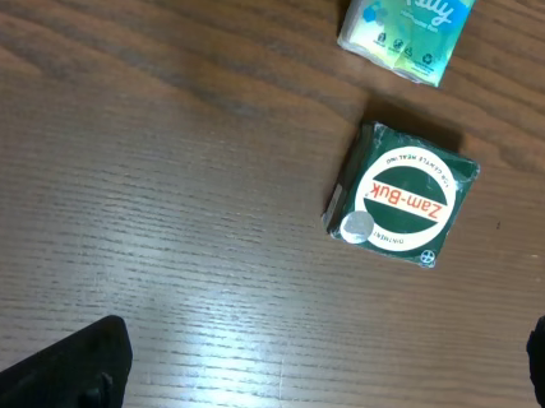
<question>Suppose the fingers open to 0.12 m. Is the green pack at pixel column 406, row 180 narrow enough to slip between them?
A: No
B: Yes</question>
<answer>B: Yes</answer>
<question>Does the green pack have to shift right or left so it's in the horizontal middle of the photo?
A: right
B: left</question>
<answer>B: left</answer>
